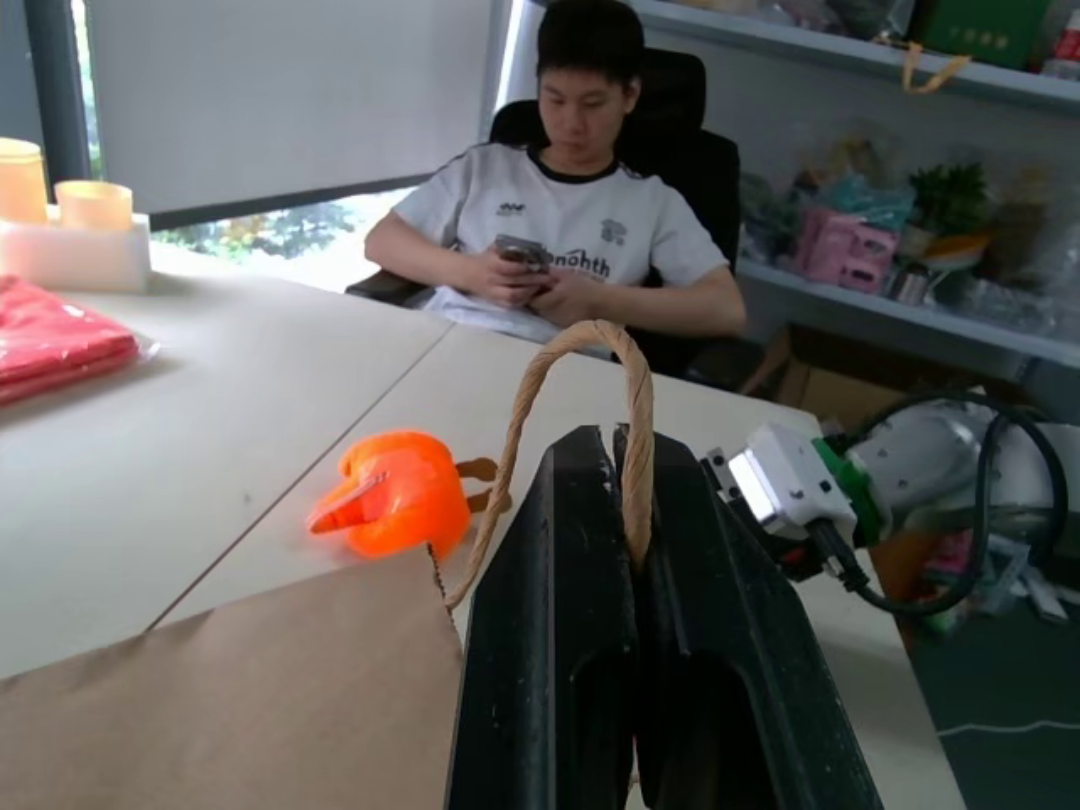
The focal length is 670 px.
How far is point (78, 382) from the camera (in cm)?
48.6
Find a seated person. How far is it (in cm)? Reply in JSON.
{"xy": [572, 201], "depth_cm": 110.4}
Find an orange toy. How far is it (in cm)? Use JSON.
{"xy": [397, 491], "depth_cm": 38.0}
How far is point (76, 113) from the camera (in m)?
0.88
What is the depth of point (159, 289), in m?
0.68
